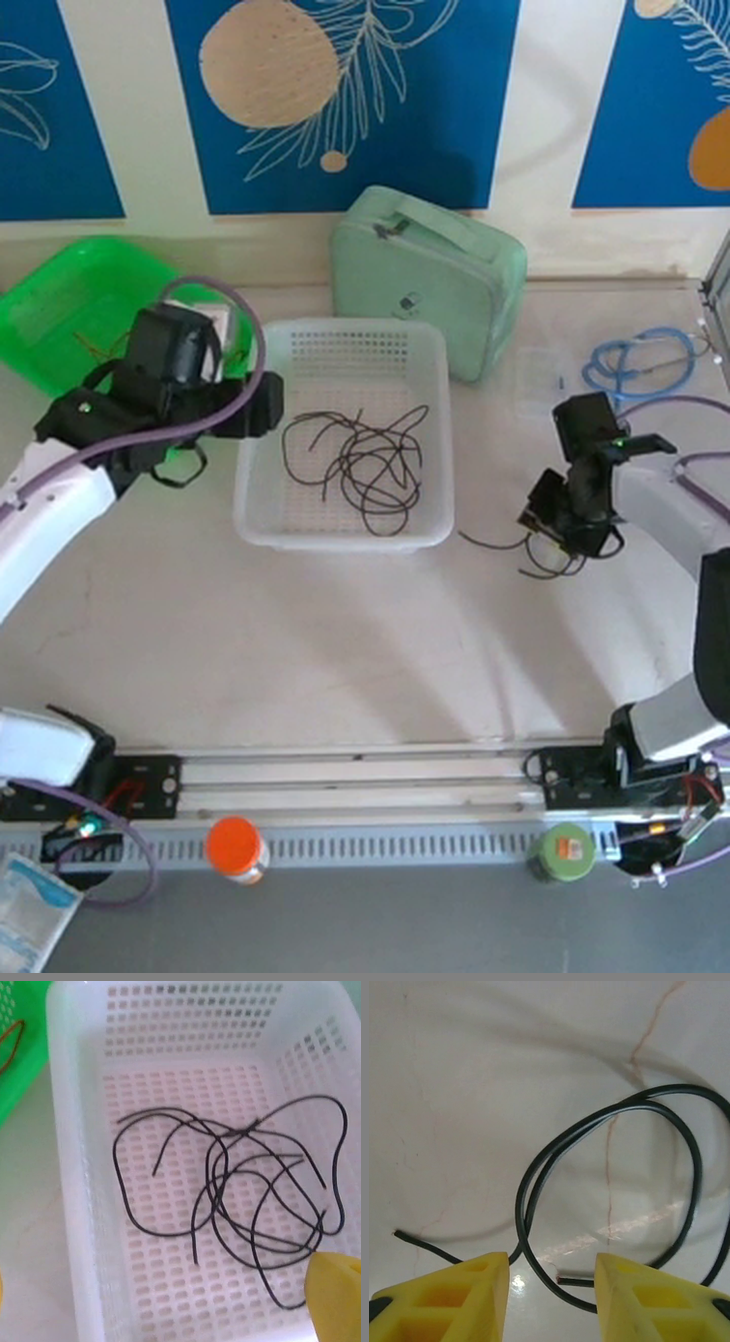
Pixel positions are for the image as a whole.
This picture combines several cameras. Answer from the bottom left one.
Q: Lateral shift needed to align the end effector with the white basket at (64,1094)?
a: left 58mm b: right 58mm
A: a
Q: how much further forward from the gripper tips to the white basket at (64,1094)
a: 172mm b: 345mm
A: a
